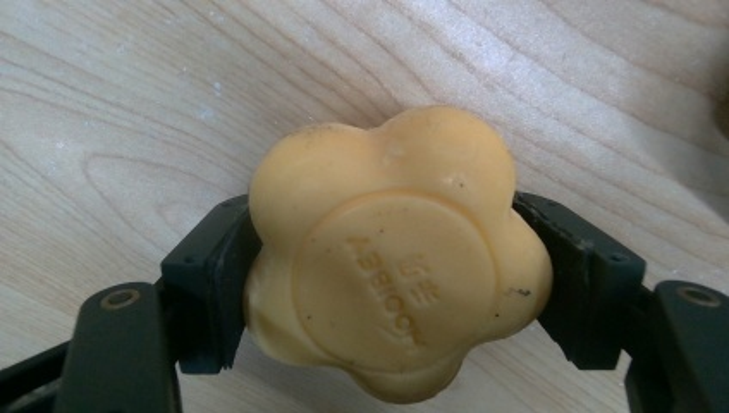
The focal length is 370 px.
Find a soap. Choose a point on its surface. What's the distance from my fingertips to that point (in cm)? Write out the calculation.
Where the fingertips would meet: pixel (393, 235), depth ≈ 11.2 cm
Soap: pixel (401, 274), depth ≈ 6.4 cm
Ahead = object depth − fingertip depth = 6.4 − 11.2 = -4.8 cm
Right of the fingertips ≈ -0.2 cm
Down from the fingertips ≈ 0.3 cm
Distance = √(ahead² + right² + down²) = √((-4.8)² + (-0.2)² + 0.3²) = 4.8 cm
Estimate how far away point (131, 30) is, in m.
0.086
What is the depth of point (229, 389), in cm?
11.8
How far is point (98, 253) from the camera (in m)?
0.103
